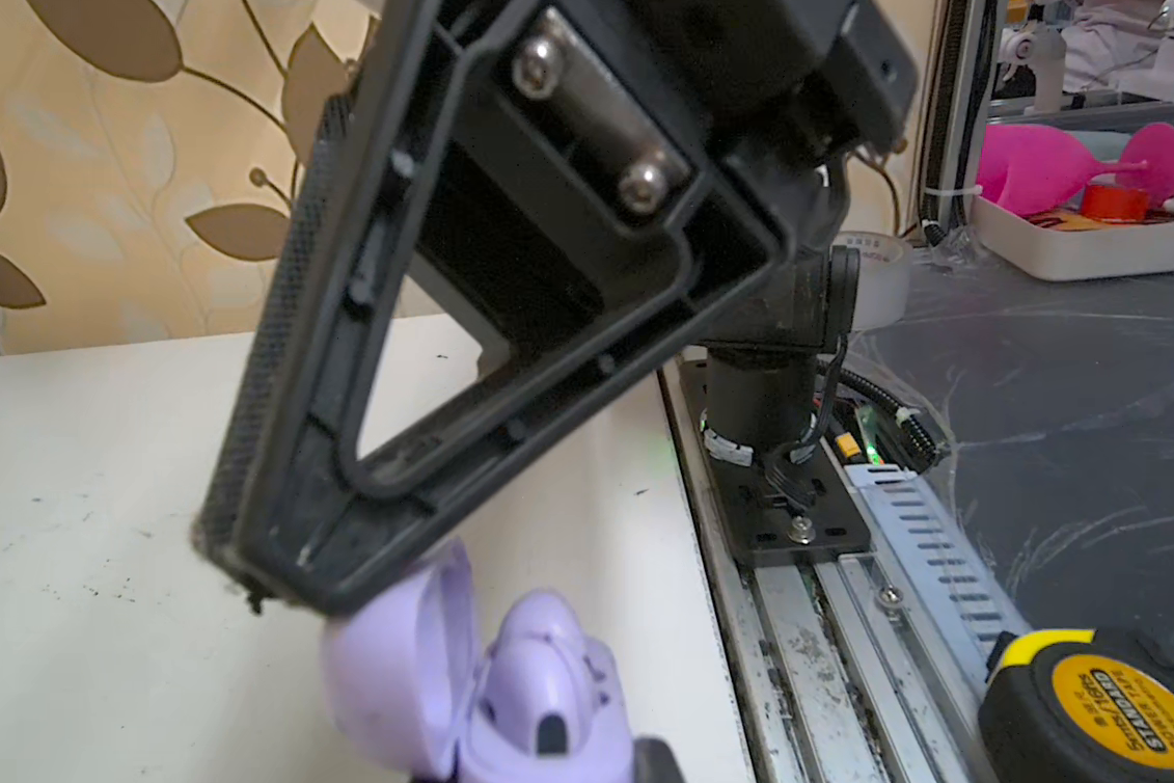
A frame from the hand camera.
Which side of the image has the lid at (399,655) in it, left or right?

left

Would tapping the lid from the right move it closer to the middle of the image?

no

